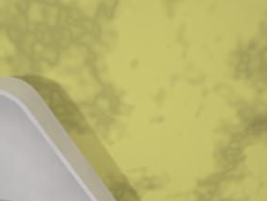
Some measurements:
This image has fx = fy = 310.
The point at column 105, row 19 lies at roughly 14.9 cm from the camera.
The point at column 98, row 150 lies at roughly 17.3 cm from the camera.
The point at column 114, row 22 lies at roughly 15.0 cm from the camera.
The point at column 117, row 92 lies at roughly 16.2 cm from the camera.
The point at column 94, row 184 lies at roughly 16.9 cm from the camera.
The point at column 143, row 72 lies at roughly 15.8 cm from the camera.
